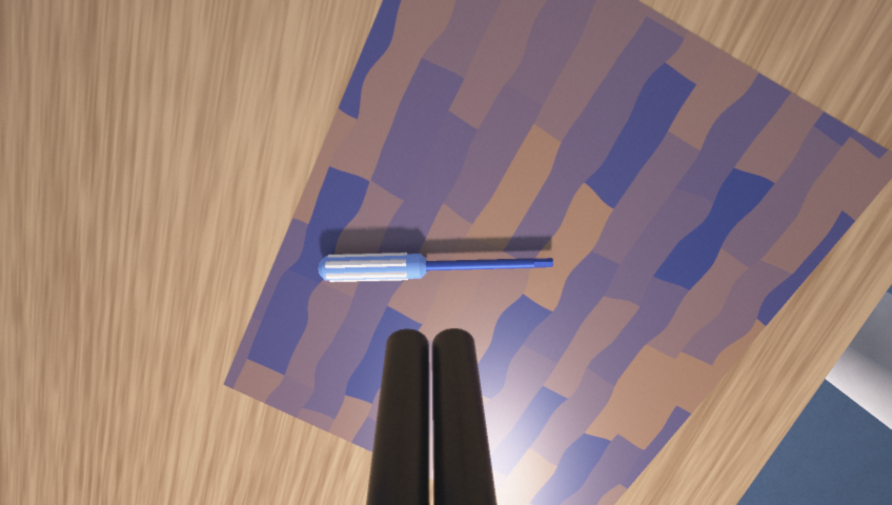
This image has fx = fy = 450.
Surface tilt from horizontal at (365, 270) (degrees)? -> 5
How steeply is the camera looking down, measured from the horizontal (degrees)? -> 72
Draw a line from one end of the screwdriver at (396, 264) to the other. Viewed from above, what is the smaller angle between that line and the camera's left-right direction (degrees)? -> 3
